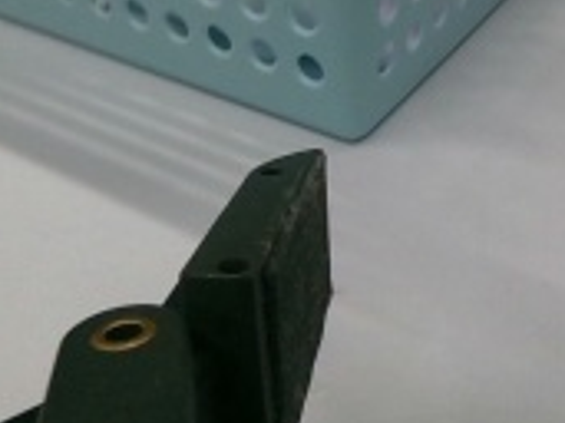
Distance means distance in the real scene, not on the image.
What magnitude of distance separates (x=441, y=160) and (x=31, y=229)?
0.105 meters

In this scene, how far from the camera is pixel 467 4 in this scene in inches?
8.70

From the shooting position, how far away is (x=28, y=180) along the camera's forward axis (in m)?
0.206

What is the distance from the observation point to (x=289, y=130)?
0.686 feet

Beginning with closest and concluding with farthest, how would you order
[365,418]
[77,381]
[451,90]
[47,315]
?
[77,381] → [365,418] → [47,315] → [451,90]

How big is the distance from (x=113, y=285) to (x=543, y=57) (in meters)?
0.147

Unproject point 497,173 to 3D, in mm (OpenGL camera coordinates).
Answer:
(58, 10, -187)

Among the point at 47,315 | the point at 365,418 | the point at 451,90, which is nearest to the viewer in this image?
the point at 365,418

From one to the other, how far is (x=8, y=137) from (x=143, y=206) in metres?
0.053

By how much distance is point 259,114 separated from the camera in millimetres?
216

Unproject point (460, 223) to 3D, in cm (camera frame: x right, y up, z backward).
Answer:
(4.5, -0.3, -17.6)

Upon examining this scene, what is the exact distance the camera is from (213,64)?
212 mm

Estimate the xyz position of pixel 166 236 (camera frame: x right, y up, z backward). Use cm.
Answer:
(-2.7, -0.6, -18.5)

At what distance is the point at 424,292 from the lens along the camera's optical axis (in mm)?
162

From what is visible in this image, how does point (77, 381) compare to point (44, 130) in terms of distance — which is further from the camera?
point (44, 130)

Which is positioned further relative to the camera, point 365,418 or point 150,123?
point 150,123

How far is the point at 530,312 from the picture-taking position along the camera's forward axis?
0.505 ft

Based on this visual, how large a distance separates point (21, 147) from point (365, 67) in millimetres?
99

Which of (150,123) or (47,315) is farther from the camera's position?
(150,123)

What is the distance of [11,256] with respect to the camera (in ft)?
0.610

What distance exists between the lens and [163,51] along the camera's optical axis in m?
0.223
